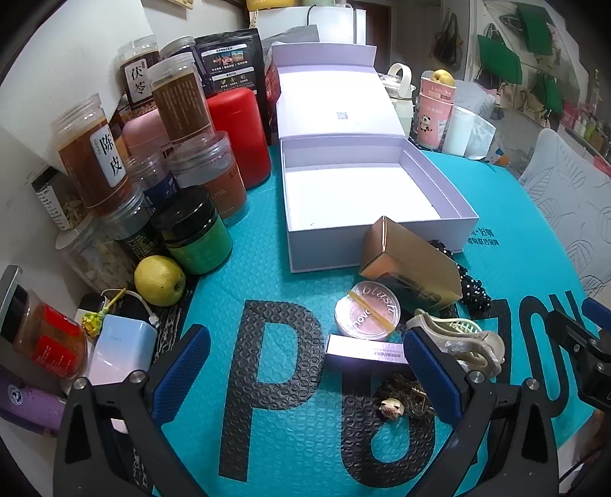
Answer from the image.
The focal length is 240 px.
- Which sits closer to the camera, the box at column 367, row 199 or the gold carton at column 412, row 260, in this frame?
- the gold carton
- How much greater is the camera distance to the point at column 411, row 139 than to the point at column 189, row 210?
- approximately 30.0 cm
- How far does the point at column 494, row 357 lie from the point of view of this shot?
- approximately 11.7 cm
